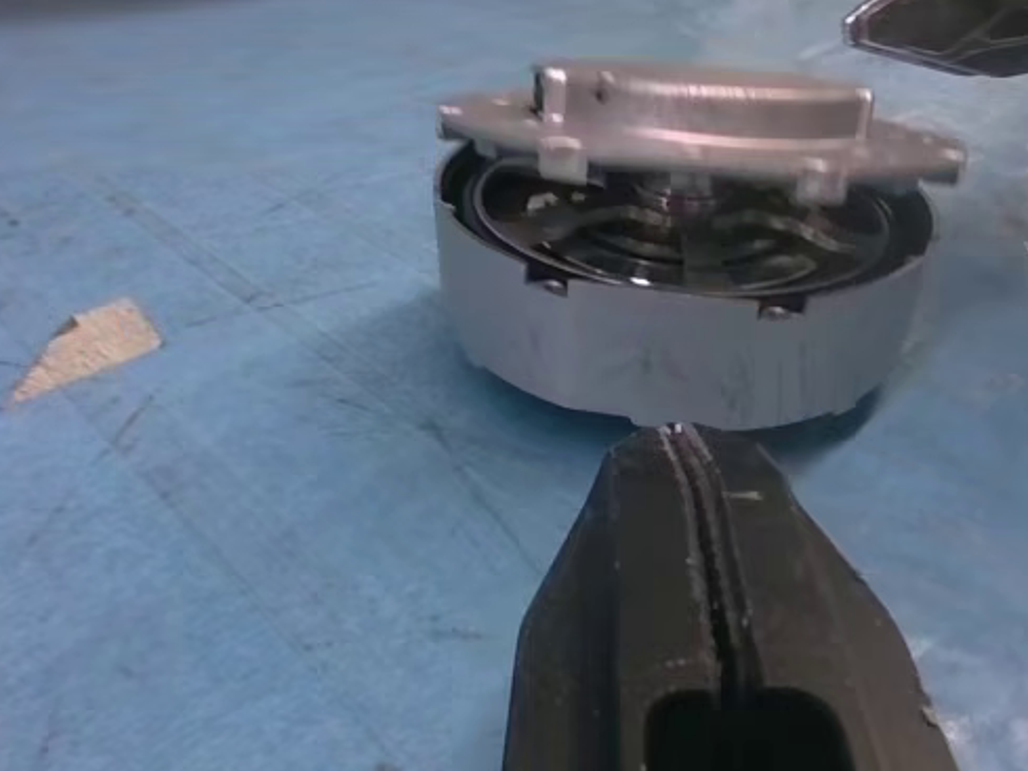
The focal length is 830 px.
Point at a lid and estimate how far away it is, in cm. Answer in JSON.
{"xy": [703, 116], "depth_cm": 11.9}
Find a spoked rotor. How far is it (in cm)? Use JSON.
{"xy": [671, 253], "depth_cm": 13.2}
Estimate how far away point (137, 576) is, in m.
0.117
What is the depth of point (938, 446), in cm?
15.8
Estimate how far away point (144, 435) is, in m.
0.142
